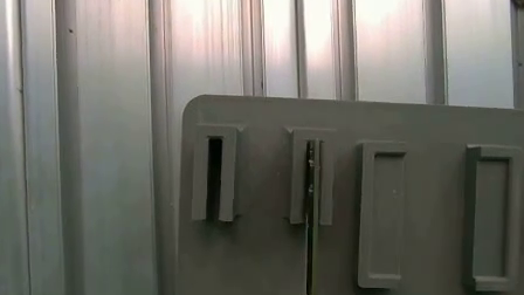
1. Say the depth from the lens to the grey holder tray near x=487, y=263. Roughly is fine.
approximately 19 cm
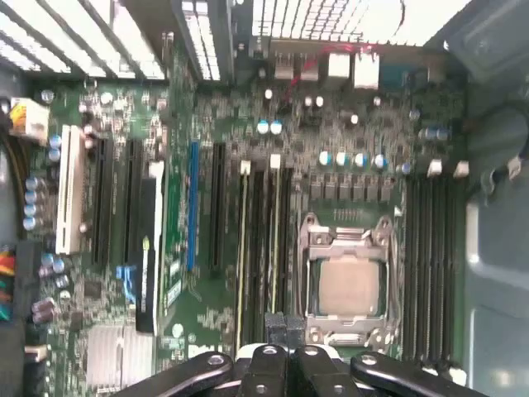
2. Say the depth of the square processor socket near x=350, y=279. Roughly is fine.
approximately 23 cm
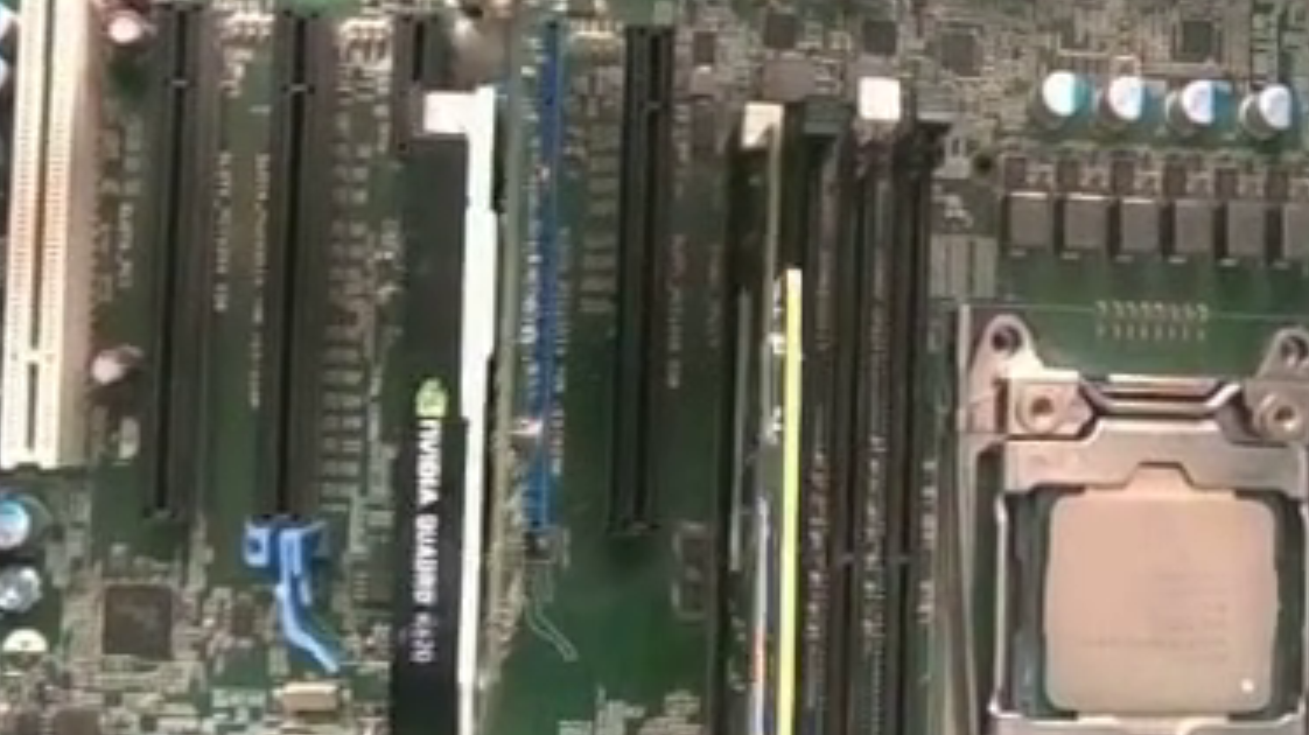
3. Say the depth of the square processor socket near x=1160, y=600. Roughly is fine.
approximately 25 cm
